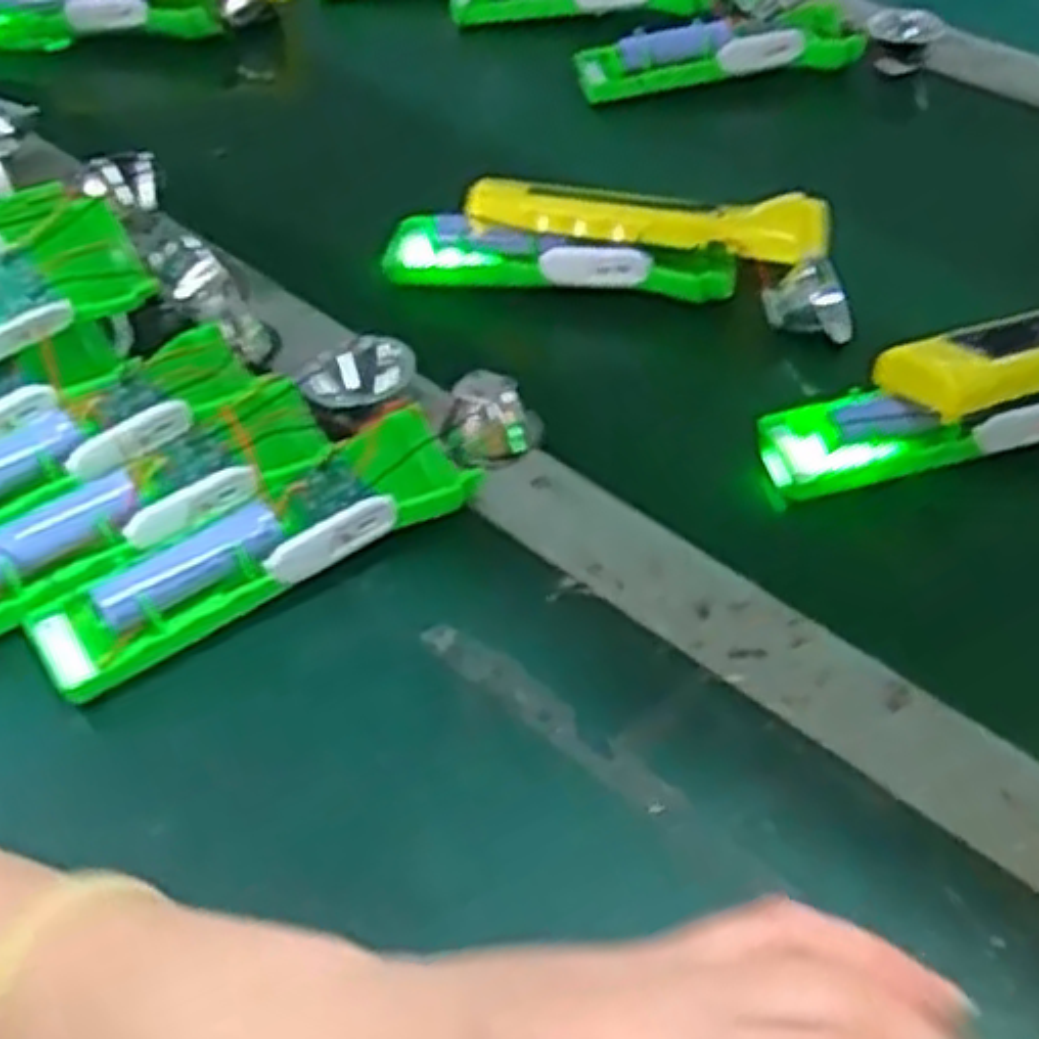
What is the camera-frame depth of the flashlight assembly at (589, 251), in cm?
62.2
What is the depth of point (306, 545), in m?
0.473
